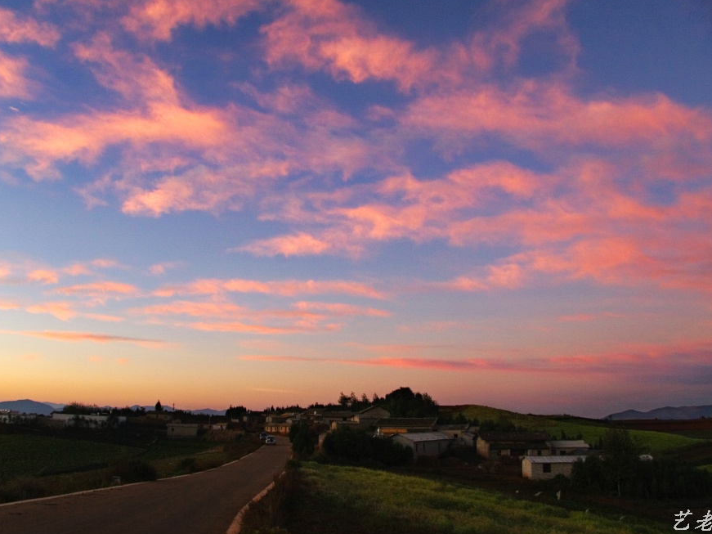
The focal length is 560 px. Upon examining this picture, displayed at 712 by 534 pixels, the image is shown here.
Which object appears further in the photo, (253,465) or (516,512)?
(253,465)

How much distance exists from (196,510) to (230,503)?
8.68 feet

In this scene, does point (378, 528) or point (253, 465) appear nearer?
point (378, 528)

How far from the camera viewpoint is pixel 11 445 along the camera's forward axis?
72.3 metres

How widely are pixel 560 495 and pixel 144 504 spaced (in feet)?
115

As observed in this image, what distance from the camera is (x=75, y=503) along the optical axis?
1825 cm

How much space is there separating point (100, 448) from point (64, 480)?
5664 cm

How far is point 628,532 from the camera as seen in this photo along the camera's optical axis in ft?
82.4

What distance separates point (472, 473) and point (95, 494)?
44.0m

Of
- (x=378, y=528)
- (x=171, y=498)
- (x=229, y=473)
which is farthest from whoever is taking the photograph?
(x=229, y=473)

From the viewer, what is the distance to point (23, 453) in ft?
221

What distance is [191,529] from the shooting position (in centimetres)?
1520

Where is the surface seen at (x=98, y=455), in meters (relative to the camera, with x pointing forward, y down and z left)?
(70.94, 24.52, 33.34)

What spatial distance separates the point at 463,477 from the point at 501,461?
17780 millimetres

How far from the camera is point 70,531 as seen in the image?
13.5 meters

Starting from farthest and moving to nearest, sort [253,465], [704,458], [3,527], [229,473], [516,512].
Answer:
[704,458], [253,465], [229,473], [516,512], [3,527]

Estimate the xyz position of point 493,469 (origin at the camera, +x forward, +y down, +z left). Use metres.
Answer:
(61.37, 22.32, -15.05)

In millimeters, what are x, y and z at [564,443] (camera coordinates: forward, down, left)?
(77276, 24407, -28673)

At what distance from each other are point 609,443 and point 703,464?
922 inches

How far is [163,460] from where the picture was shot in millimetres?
58854

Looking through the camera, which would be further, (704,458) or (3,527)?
(704,458)

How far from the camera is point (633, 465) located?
4957 cm

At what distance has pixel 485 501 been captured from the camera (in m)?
29.9
